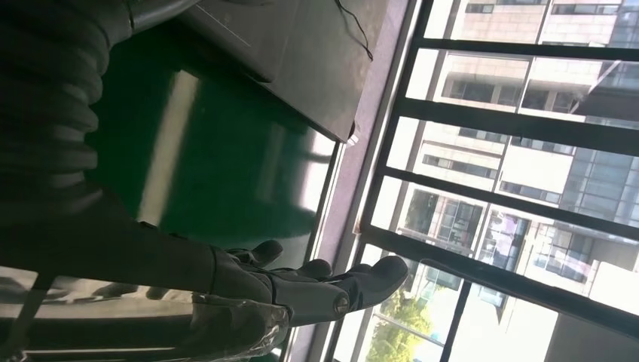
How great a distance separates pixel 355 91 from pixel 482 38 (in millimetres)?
2301

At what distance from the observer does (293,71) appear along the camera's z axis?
0.470 meters

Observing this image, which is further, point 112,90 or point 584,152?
point 584,152

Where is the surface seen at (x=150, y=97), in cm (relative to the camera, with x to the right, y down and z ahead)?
(-17.0, -8.8, 32.5)

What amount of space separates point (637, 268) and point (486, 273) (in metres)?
0.770

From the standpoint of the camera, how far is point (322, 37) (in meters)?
0.509

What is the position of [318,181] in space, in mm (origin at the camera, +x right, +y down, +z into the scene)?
(0, -8, 697)

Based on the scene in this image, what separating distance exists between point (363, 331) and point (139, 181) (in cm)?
254.8

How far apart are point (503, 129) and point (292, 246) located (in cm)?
212.4

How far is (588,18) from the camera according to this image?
2144 mm

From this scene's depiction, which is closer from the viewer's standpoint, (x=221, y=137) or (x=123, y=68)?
(x=123, y=68)

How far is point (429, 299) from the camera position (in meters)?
2.362

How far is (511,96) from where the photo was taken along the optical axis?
2.287 metres

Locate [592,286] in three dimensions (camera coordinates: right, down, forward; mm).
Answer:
(1623, 602, 1900)

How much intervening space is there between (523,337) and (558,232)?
0.705 m

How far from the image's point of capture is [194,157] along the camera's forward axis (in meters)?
0.393

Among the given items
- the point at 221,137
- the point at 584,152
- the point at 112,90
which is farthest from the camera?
the point at 584,152

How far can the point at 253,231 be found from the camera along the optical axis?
1.770ft

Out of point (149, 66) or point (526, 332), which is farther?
point (526, 332)

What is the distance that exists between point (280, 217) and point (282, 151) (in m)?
0.128

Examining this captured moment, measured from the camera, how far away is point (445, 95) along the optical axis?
249.2 centimetres

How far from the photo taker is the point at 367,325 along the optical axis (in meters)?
2.540

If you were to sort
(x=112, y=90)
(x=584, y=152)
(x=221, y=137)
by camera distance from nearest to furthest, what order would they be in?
(x=112, y=90)
(x=221, y=137)
(x=584, y=152)
